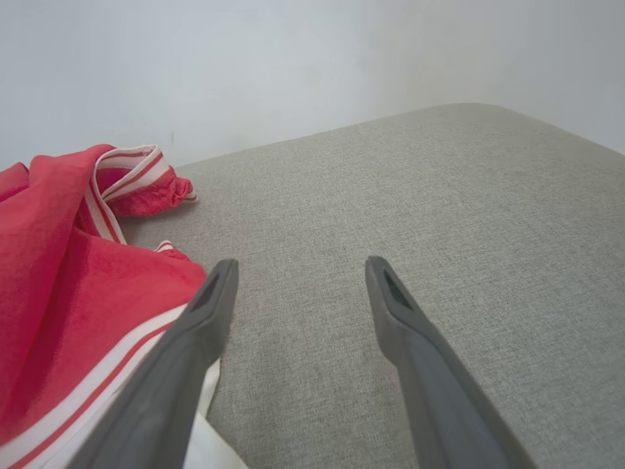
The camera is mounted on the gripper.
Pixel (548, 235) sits 19.7 cm from the camera.
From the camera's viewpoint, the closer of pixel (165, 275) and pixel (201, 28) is pixel (165, 275).
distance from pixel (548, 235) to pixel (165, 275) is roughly 23.9 cm
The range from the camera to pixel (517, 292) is 16.8 cm.
